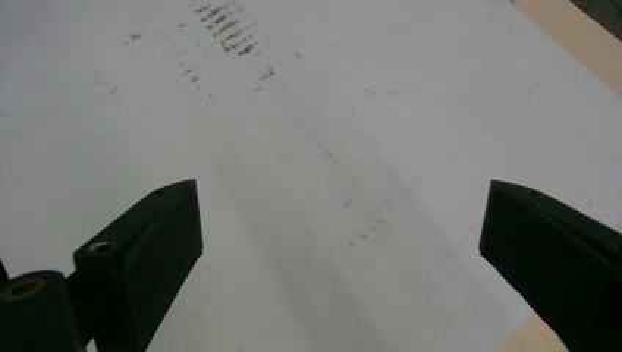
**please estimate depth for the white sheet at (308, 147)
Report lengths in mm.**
approximately 264 millimeters

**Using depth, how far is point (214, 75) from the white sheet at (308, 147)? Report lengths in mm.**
approximately 108 millimeters

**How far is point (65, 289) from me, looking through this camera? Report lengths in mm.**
approximately 58 millimeters

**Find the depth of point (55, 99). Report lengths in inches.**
approximately 10.5 inches

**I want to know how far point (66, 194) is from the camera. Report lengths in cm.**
approximately 23.9 centimeters

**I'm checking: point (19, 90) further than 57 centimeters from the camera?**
no

